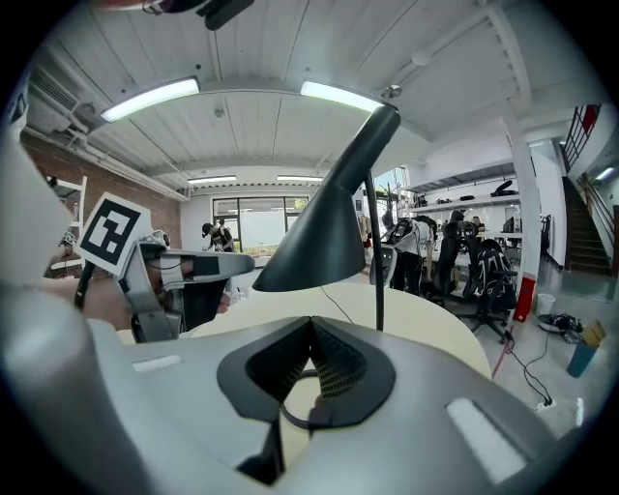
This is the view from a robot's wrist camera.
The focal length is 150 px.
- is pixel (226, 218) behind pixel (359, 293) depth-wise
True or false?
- True.
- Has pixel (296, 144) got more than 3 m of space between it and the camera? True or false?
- False.
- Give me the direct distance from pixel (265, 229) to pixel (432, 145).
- 4.01 m.
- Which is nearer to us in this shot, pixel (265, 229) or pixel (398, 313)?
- Pixel (398, 313).
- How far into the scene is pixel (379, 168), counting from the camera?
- 2.83 m.
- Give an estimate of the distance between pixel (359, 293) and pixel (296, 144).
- 2.50 m.
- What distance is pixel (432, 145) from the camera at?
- 1.65 m.
